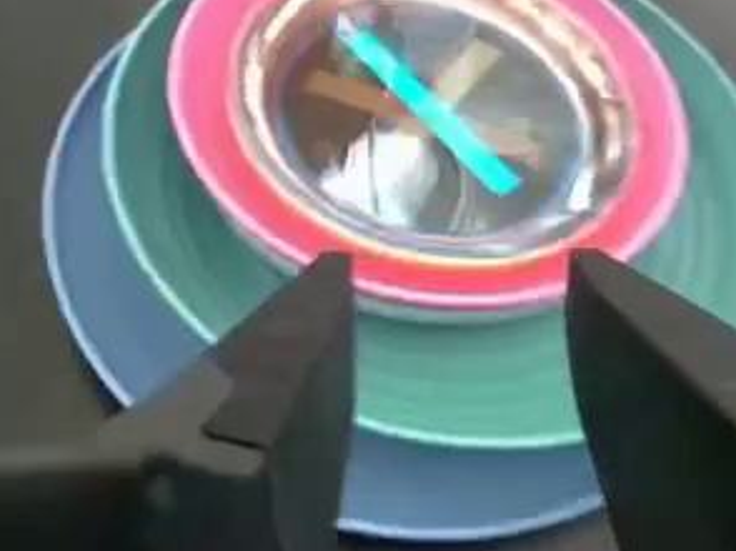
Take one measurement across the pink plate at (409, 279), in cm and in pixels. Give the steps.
Physical span ≈ 18.9 cm
Edges: (189, 12), (667, 218)
Span in the image = √((667 - 189)² + (218 - 12)²) = 520 px
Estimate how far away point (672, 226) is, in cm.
30.5
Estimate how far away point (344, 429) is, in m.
0.10
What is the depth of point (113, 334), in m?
0.27
